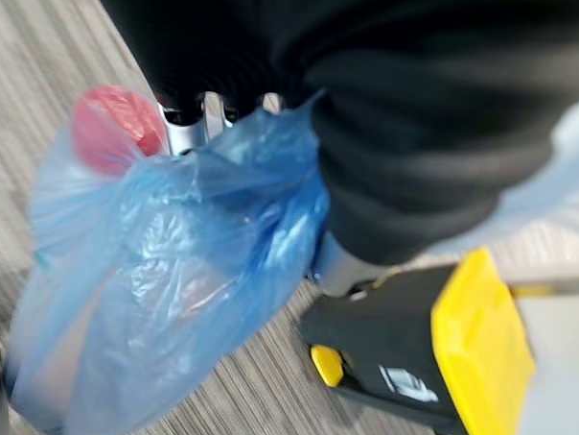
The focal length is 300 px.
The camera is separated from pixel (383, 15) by 4.7 centimeters.
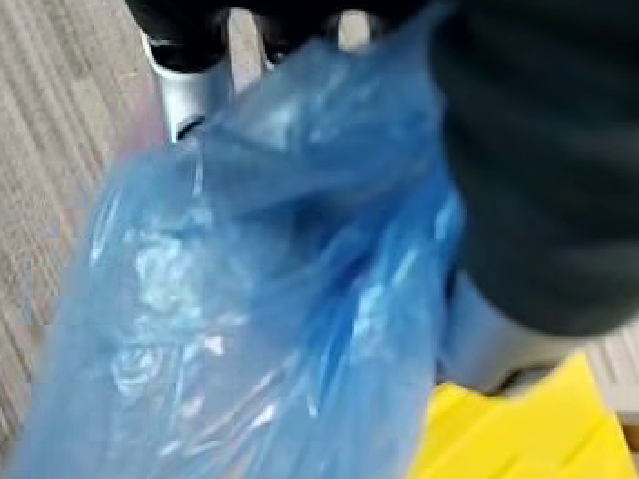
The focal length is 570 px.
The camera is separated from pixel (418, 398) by 9.8 centimeters.
